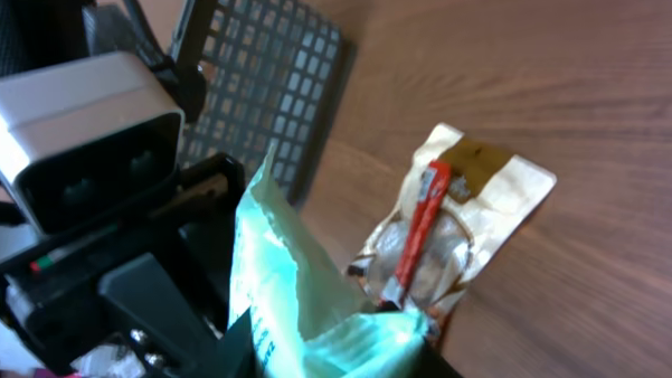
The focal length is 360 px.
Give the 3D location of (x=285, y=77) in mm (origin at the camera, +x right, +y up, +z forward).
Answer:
(-79, 175, 567)

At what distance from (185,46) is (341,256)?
1.165ft

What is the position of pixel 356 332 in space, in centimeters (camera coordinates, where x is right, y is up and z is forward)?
(0.4, -3.0, 7.5)

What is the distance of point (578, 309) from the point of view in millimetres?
253

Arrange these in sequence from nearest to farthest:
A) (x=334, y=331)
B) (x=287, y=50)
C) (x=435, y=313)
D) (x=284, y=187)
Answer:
(x=334, y=331), (x=435, y=313), (x=287, y=50), (x=284, y=187)

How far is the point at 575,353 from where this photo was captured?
0.248 metres

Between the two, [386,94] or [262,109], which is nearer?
[386,94]

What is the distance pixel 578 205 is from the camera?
0.884 ft

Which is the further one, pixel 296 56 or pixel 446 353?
pixel 296 56

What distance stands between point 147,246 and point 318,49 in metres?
0.519

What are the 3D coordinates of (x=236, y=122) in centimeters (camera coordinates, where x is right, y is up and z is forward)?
(-15.1, 10.1, 54.5)

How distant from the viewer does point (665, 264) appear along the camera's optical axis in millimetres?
221

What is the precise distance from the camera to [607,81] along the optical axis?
273 millimetres

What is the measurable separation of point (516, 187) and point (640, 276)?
0.333 feet

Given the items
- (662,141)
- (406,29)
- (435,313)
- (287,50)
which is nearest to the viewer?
(662,141)

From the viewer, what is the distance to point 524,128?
32.2 centimetres

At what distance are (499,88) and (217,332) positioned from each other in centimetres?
33.8

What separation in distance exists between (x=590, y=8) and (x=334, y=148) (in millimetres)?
389

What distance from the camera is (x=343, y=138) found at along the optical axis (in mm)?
597

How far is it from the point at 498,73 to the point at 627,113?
0.130 metres

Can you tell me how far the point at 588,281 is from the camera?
0.252 m

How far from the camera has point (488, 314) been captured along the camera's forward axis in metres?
0.308
